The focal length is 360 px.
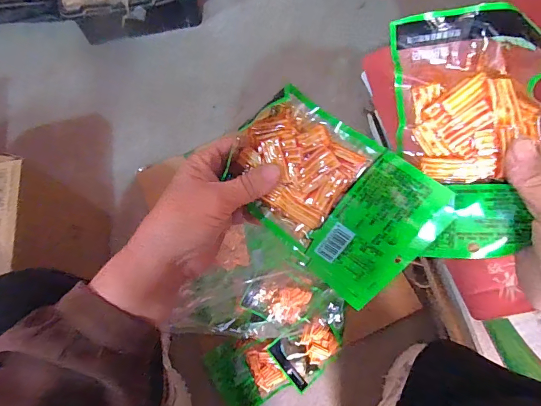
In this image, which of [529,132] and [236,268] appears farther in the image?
[236,268]

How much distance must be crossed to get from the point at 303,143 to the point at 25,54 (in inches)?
42.83

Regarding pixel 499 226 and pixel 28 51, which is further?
pixel 28 51

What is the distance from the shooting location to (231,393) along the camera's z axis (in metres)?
0.670

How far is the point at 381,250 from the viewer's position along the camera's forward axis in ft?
0.872

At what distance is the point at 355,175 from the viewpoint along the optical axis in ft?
0.834

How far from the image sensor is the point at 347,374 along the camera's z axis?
27.04 inches

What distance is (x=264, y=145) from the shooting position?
0.272 meters

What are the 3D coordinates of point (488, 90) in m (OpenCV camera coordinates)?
(0.146, -0.077, 0.248)

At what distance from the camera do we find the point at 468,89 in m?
0.250

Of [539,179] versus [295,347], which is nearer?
[539,179]

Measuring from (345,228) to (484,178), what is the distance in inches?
3.96

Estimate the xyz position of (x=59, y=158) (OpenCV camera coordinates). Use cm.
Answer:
(-57.1, -12.0, 92.7)

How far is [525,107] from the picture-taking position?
243 mm

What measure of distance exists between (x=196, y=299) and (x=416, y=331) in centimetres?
40.3

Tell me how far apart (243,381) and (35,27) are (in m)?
1.053

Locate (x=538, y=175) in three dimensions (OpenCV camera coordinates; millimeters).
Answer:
(164, -18, 233)

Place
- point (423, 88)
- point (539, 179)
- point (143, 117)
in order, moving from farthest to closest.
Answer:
point (143, 117)
point (423, 88)
point (539, 179)

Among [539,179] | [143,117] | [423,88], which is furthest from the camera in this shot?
[143,117]

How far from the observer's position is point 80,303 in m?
0.247

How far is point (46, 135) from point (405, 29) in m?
0.959

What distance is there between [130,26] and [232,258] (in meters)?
0.656

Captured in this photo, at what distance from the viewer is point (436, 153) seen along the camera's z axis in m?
0.261
